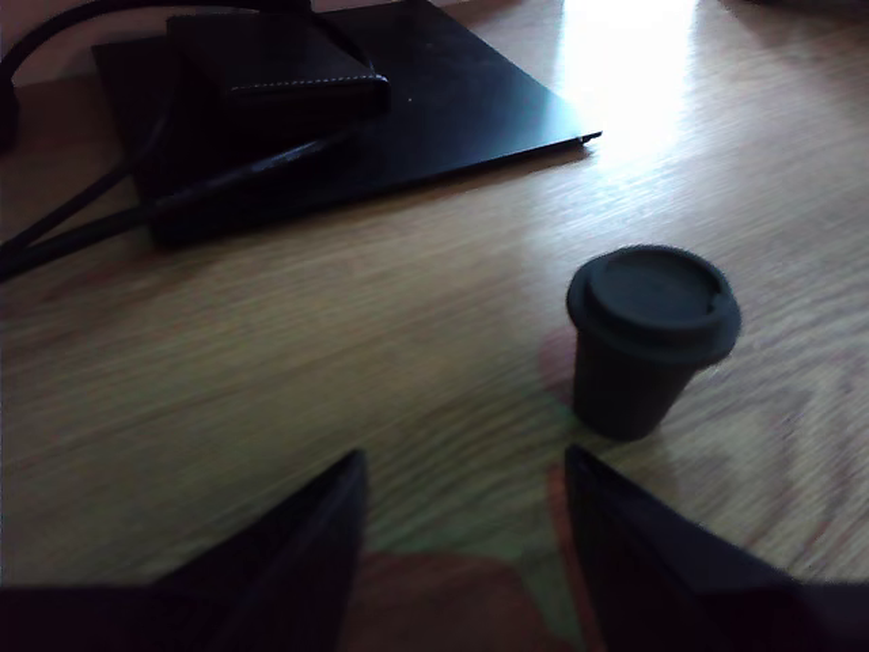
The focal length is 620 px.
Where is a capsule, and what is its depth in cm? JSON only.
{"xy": [649, 340], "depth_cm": 12.3}
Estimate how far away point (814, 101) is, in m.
0.299
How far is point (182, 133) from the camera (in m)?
0.224
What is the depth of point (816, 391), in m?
0.166
